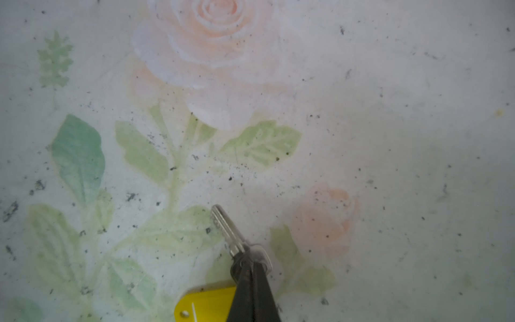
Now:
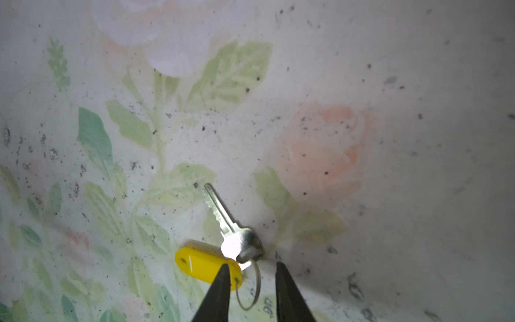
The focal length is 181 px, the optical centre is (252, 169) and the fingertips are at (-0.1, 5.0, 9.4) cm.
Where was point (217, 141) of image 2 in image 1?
[241, 193]
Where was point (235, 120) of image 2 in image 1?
[262, 179]
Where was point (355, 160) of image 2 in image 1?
[347, 230]
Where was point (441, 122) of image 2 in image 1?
[393, 214]
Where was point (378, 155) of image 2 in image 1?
[361, 228]
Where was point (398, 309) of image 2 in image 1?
out of view
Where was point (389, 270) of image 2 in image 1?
[362, 318]
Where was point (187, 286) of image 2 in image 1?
out of view
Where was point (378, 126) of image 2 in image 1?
[361, 208]
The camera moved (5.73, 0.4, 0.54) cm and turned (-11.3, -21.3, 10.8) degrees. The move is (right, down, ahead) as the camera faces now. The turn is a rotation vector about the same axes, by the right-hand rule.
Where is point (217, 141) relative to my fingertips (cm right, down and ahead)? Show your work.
Match in image 1: (241, 193)
Lens distortion: small
Corrected for the turn = (241, 193) rotated by (11.3, 21.3, -10.8) degrees = (311, 152)
Disparity in x = 311 - 217 = 94 px
Pixels from centre = 311 - 252 = 59 px
Depth = (focal length * move right - pixels from centre * move ahead) / disparity = (181 * 5.73 - 59 * 0.54) / 94 = (1037.13 - 31.86) / 94 = 1005.27 / 94 = 10.7 cm
Right of the camera = (x - centre x) * depth / focal length = (217 - 252) * 10.7 / 181 = -2.1 cm
Down from the camera = (y - centre y) * depth / focal length = (141 - 169) * 10.7 / 181 = -1.7 cm
From the fingertips = (right, down, depth) - fingertips = (-2.1, -1.7, 10.7) - (-0.1, 5.0, 9.4) = (-2.0, -6.7, 1.3) cm
Between the fingers? no
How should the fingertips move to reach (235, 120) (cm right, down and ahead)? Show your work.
Match in image 1: (262, 179)
Lens distortion: small
Corrected for the turn = (262, 179) rotated by (11.3, 21.3, -10.8) degrees = (333, 133)
Disparity in x = 333 - 235 = 98 px
Pixels from centre = 333 - 252 = 81 px
Depth = (focal length * move right - pixels from centre * move ahead) / disparity = (181 * 5.73 - 81 * 0.54) / 98 = (1037.13 - 43.74) / 98 = 993.39 / 98 = 10.1 cm
Right of the camera ~ -1.0 cm
Down from the camera ~ -2.6 cm
From the fingertips = (right, down, depth) - fingertips = (-1.0, -2.6, 10.1) - (-0.1, 5.0, 9.4) = (-0.9, -7.6, 0.7) cm
Between the fingers? no
